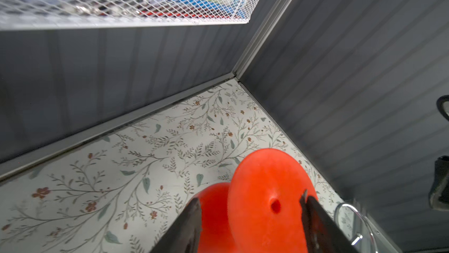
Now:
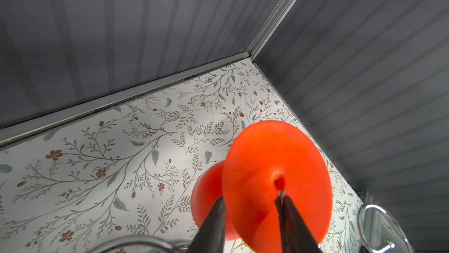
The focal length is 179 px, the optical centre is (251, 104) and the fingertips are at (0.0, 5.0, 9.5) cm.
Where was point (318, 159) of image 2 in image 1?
[306, 179]
